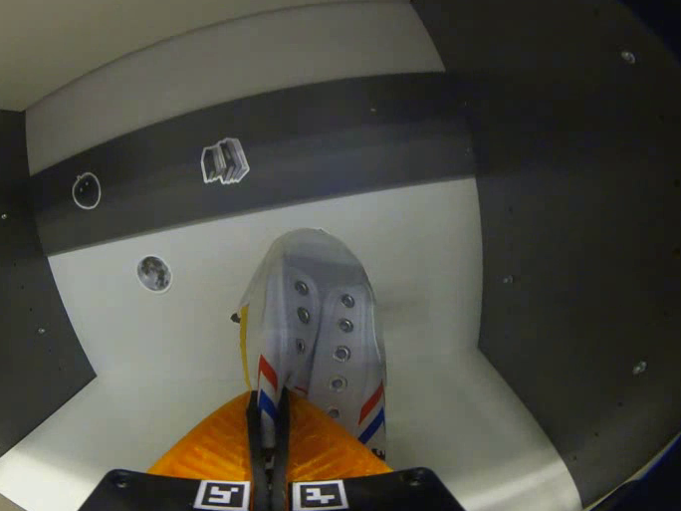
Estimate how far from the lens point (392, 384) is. Around 29.3cm.
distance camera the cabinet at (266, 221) Around 28.1cm.
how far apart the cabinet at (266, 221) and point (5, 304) Around 31.1cm.
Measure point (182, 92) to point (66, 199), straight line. Around 19.6cm.
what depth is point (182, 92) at Around 24.5cm.
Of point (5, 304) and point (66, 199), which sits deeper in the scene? Point (66, 199).
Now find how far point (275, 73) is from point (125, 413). Around 42.7cm.
